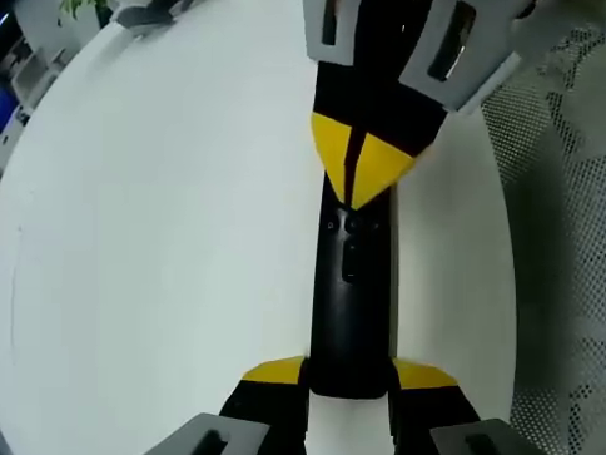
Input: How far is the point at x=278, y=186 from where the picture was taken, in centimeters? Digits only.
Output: 16
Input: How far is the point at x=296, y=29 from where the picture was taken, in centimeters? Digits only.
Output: 24
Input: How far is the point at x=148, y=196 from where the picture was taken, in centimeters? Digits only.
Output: 18
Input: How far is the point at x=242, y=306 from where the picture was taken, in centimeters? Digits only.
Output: 14
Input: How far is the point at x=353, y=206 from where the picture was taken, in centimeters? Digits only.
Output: 13
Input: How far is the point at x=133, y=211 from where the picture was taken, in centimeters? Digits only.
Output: 18
